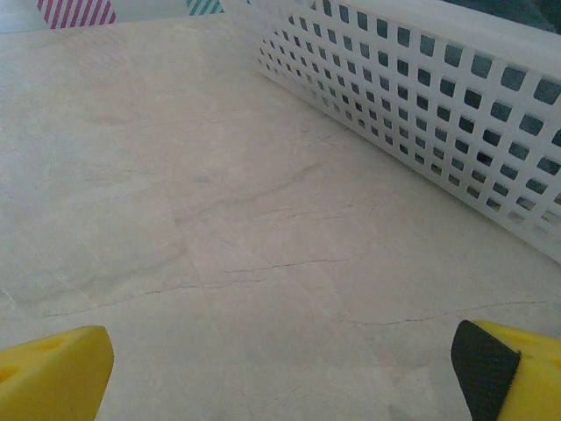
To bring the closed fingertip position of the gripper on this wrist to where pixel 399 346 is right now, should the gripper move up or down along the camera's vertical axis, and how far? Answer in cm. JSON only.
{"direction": "down", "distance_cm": 2.2}

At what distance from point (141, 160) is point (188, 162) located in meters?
0.04

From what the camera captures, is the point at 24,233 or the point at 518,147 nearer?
the point at 518,147

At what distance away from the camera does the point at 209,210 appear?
0.668 ft

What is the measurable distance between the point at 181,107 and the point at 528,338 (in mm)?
263

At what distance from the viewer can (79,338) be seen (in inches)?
3.16

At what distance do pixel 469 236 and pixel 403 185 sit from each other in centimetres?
4.5

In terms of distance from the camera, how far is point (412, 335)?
14.8 cm

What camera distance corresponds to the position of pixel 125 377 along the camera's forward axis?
149 mm

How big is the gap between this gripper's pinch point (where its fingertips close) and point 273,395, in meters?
0.06

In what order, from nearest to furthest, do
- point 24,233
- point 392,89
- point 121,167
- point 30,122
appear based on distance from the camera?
point 392,89 → point 24,233 → point 121,167 → point 30,122

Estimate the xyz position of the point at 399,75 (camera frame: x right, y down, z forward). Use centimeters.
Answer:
(5.6, -6.2, 15.5)

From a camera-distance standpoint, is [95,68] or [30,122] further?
[95,68]

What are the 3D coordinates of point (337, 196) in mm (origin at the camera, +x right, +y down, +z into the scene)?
(35, -9, 200)

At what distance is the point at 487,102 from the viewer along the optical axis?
126 millimetres

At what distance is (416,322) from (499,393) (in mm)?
78

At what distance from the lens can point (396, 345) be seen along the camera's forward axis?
0.480 feet

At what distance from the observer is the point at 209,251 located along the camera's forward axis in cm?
18.6

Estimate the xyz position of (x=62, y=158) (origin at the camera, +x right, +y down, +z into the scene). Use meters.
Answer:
(-0.156, -0.039, 0.250)

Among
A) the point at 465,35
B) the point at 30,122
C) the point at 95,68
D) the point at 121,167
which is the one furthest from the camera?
the point at 95,68

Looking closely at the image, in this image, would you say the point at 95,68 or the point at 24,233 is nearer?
the point at 24,233

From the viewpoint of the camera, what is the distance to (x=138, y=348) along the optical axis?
0.16 meters

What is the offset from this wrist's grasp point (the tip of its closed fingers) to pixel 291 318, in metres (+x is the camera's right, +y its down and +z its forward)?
(0.005, 0.014, 0.065)

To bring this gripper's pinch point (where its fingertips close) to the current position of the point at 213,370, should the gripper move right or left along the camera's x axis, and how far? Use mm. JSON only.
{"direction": "left", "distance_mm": 29}

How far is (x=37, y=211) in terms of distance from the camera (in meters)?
0.22

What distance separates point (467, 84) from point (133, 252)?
17.8 centimetres

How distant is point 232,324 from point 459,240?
0.12m
